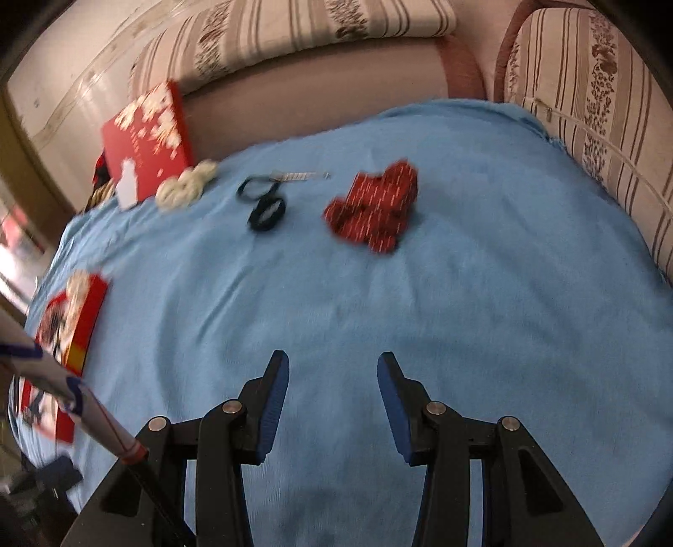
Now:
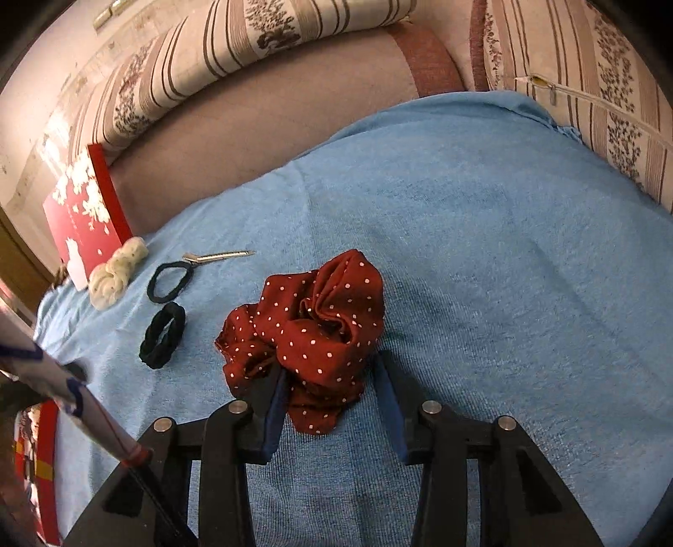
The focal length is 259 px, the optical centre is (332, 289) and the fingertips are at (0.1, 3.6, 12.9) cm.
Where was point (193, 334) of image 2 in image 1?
[291, 215]
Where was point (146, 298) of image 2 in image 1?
[234, 199]
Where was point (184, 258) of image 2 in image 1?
[271, 173]
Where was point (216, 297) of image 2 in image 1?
[305, 198]
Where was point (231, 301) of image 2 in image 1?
[321, 199]
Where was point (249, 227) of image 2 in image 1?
[324, 162]
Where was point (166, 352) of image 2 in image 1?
[273, 221]
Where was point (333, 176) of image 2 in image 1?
[386, 141]
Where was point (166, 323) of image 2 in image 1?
[270, 204]
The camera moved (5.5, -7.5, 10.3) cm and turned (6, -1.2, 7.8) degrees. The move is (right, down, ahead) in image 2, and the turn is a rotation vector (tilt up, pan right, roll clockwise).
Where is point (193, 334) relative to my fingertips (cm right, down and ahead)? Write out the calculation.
Same point in image 1: (291, 215)
Lens distortion: too large to triangulate
Depth ≈ 16.9 cm
Right of the camera ≈ -10.2 cm
Down from the camera ≈ 3.3 cm
Offset = (right, down, depth) - fingertips = (-10.2, 3.3, 16.9) - (0.1, 3.6, 12.9) = (-10.3, -0.3, 4.0) cm
Would closing now pinch that exact spot? no
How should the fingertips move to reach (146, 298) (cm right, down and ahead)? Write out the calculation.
Same point in image 1: (234, 199)
Lens distortion: too large to triangulate
Depth ≈ 21.8 cm
Right of the camera ≈ -19.4 cm
Down from the camera ≈ 1.0 cm
Offset = (right, down, depth) - fingertips = (-19.4, 1.0, 21.8) - (0.1, 3.6, 12.9) = (-19.5, -2.6, 8.9) cm
Would closing now pinch that exact spot? no
